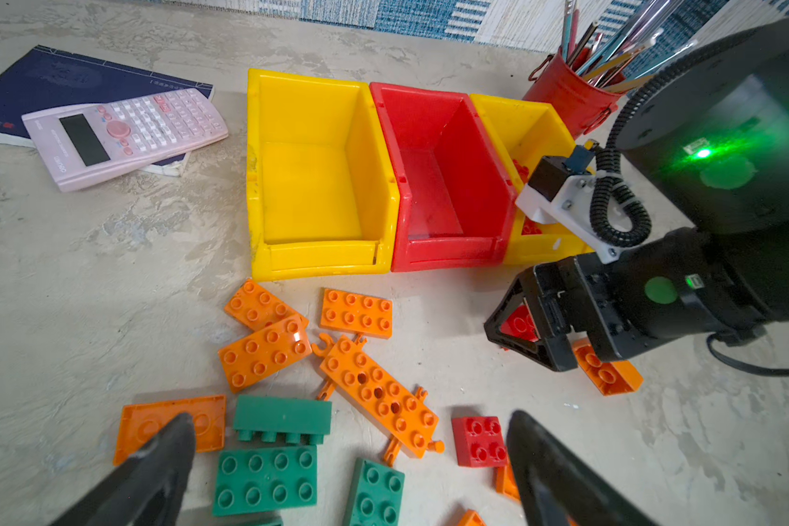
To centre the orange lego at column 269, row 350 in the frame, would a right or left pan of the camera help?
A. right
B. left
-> B.
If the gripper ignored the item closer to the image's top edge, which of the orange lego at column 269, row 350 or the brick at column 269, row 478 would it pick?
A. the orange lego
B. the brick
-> B.
